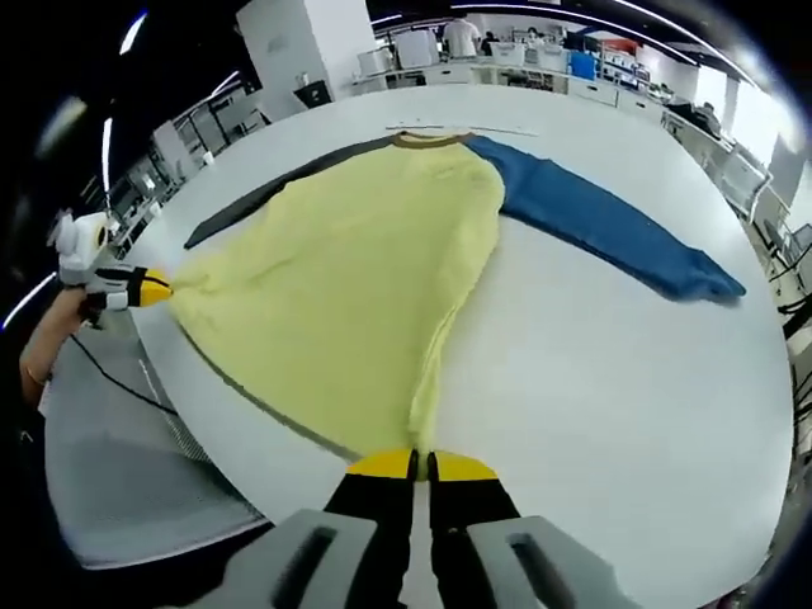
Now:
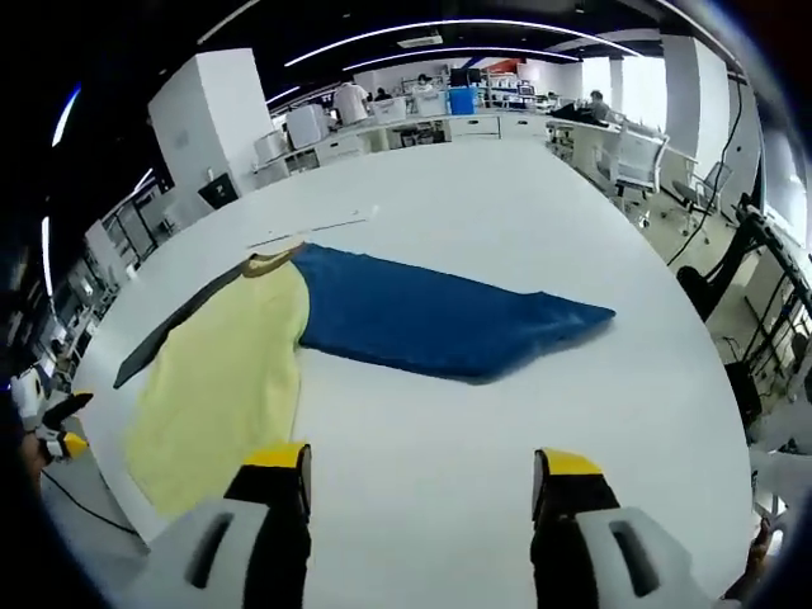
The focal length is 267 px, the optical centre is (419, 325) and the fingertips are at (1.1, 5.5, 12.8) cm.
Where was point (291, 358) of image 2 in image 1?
[491, 219]
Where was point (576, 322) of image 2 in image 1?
[725, 285]
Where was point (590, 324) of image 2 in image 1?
[732, 291]
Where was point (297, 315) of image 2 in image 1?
[491, 185]
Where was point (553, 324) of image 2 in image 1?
[712, 277]
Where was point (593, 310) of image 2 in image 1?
[733, 282]
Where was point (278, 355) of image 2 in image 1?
[473, 214]
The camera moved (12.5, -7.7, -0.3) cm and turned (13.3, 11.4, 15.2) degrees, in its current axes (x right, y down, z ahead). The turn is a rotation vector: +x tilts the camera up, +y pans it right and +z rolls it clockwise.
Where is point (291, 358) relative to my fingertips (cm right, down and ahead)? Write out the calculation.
Same point in image 1: (491, 219)
Lens distortion: too large to triangulate
Estimated depth ≈ 23.3 cm
Right of the camera ≈ -12.3 cm
Down from the camera ≈ 3.2 cm
Offset = (right, down, depth) - fingertips = (-12.3, 3.2, 23.3) - (1.1, 5.5, 12.8) = (-13.4, -2.3, 10.5) cm
Between the fingers? no
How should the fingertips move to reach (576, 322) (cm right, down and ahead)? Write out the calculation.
Same point in image 1: (725, 285)
Lens distortion: too large to triangulate
Estimated depth ≈ 20.3 cm
Right of the camera ≈ 13.6 cm
Down from the camera ≈ -0.2 cm
Offset = (right, down, depth) - fingertips = (13.6, -0.2, 20.3) - (1.1, 5.5, 12.8) = (12.5, -5.7, 7.5) cm
Between the fingers? no
